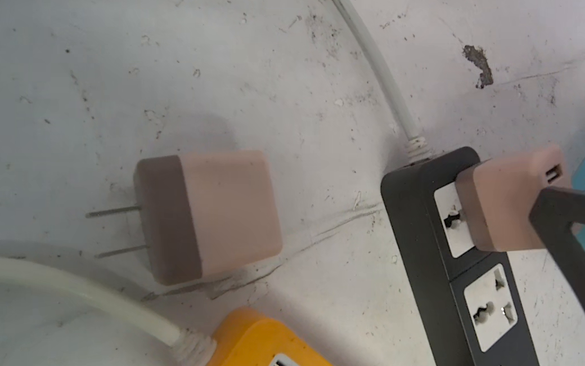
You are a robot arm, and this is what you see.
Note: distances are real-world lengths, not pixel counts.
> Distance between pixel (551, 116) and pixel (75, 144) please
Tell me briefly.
Looks like 31.4cm.
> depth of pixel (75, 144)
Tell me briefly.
Depth: 15.7cm.
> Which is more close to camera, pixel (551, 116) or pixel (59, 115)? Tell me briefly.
Looks like pixel (59, 115).
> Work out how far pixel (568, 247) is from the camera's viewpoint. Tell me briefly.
That's 12.5cm.
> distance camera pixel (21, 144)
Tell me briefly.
Approximately 15.1cm.
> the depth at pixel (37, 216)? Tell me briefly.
Roughly 14.9cm.
